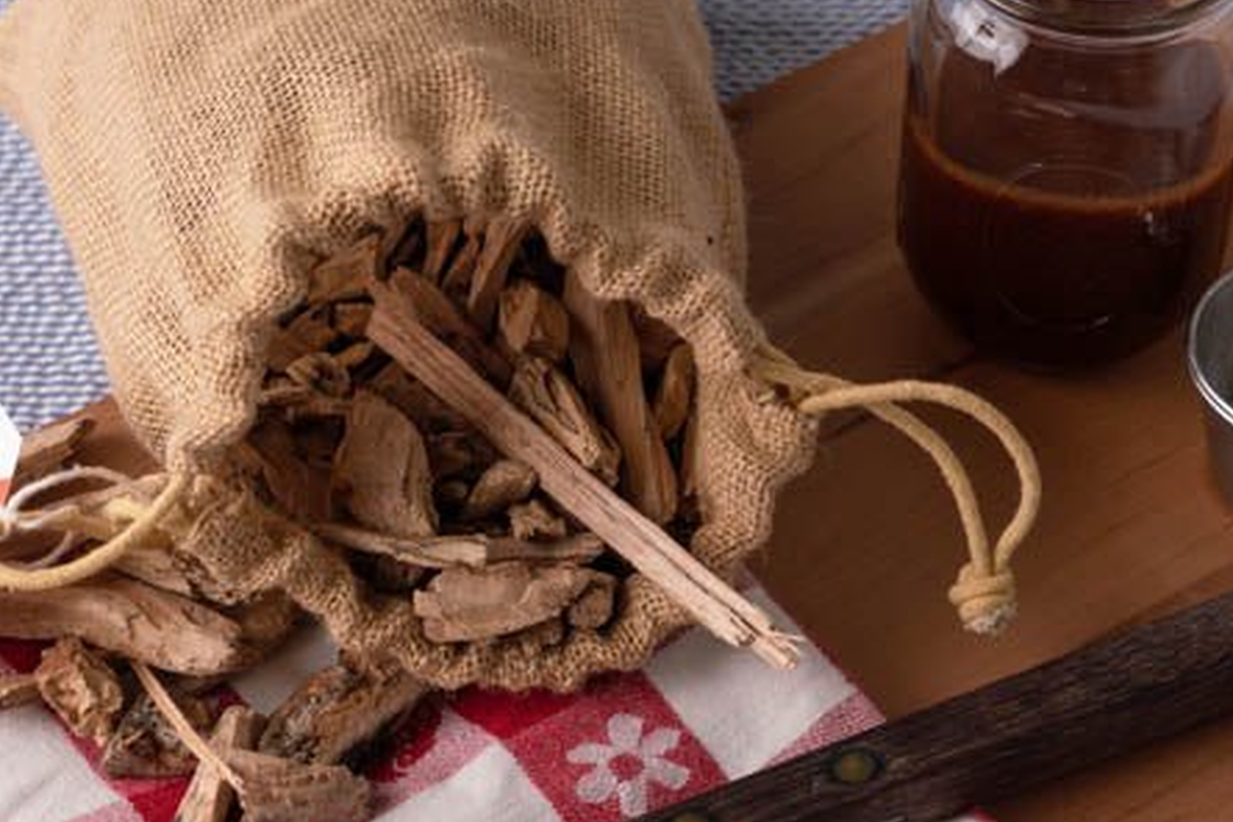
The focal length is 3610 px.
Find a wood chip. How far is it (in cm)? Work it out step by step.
Location: (579, 487)
Opposite edges: (373, 309), (790, 665)
Apparent size = sqrt((790 - 373)^2 + (665 - 309)^2) = 548 px
Physical size ≈ 12.5 cm
Distance from the camera = focal length * physical size / apparent size = 3610 * 12.5 / 548 = 82.3 cm
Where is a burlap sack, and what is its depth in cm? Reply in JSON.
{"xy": [379, 120], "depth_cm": 77.5}
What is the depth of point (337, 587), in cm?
80.9
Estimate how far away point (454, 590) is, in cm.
81.0
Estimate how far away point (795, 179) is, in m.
0.929
